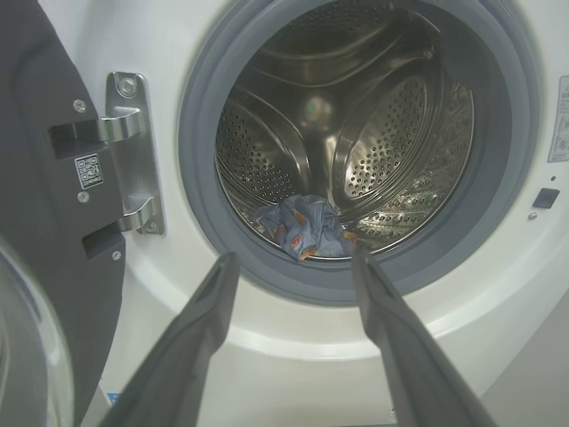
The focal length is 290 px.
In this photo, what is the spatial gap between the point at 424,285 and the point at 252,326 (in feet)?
0.716

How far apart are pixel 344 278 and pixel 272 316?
100mm

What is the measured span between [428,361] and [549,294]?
0.413 meters

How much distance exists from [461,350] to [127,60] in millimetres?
496

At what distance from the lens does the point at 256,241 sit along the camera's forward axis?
14.39 inches

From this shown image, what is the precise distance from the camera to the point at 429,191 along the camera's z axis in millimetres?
552

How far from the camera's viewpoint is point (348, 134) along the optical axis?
0.584 m

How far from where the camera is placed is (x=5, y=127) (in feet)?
0.468

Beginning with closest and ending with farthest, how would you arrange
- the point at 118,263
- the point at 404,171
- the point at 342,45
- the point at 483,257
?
the point at 118,263 → the point at 483,257 → the point at 342,45 → the point at 404,171

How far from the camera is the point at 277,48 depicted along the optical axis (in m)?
0.485

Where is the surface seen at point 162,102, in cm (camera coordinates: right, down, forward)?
(-9.7, -8.8, 23.2)

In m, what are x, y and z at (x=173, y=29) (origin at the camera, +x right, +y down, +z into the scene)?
(-0.080, -0.132, 0.206)

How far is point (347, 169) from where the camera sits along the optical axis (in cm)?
62.7

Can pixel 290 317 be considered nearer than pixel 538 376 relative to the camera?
Yes

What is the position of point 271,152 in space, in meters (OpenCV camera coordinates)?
(-0.028, -0.127, 0.608)

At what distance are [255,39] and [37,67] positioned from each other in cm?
13.3

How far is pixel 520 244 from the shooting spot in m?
0.316

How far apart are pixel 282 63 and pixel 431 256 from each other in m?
0.398

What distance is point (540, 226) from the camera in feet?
0.996

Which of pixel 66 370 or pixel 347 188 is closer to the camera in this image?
pixel 66 370

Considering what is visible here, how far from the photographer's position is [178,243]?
0.301m

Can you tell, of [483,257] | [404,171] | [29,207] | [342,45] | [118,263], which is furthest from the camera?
[404,171]
